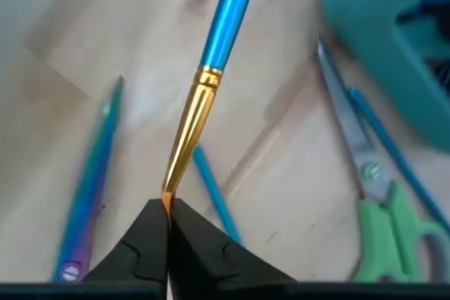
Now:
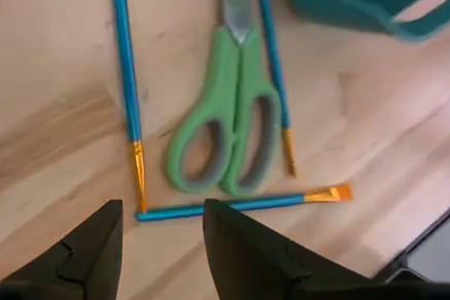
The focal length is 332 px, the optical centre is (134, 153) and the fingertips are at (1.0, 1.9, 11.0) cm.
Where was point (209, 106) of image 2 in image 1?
[375, 267]
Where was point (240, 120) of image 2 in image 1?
[408, 263]
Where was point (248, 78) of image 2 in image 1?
[404, 228]
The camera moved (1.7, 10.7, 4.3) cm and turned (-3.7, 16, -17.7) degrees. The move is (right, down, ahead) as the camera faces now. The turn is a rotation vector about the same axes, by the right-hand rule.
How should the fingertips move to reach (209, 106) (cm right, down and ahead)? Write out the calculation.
Match in image 1: (375, 267)
Lens distortion: small
Corrected for the turn = (375, 267) rotated by (3.7, -16, 17.7) degrees = (218, 276)
Shift in y = 276 − 106 = 170 px
Pixels from centre = 276 − 153 = 123 px
Depth = (focal length × move down − pixels from centre × move ahead) / shift = (332 × 10.7 − 123 × 4.3) / 170 = (3552.4 − 528.9) / 170 = 3023.5 / 170 = 17.8 cm
Right of the camera = (x − centre x) × depth / focal length = (209 − 134) × 17.8 / 332 = 4.0 cm
Down from the camera = (y − centre y) × depth / focal length = (106 − 153) × 17.8 / 332 = -2.5 cm
Offset = (right, down, depth) − fingertips = (4.0, -2.5, 17.8) − (1.0, 1.9, 11.0) = (3.0, -4.4, 6.8) cm
Between the fingers? no
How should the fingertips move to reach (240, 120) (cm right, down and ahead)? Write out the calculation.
Match in image 1: (408, 263)
Lens distortion: small
Corrected for the turn = (408, 263) rotated by (3.7, -16, 17.7) degrees = (242, 278)
Shift in y = 278 − 120 = 158 px
Pixels from centre = 278 − 153 = 125 px
Depth = (focal length × move down − pixels from centre × move ahead) / shift = (332 × 10.7 − 125 × 4.3) / 158 = (3552.4 − 537.5) / 158 = 3014.9 / 158 = 19.1 cm
Right of the camera = (x − centre x) × depth / focal length = (240 − 134) × 19.1 / 332 = 6.1 cm
Down from the camera = (y − centre y) × depth / focal length = (120 − 153) × 19.1 / 332 = -1.9 cm
Offset = (right, down, depth) − fingertips = (6.1, -1.9, 19.1) − (1.0, 1.9, 11.0) = (5.1, -3.8, 8.1) cm
Between the fingers? no
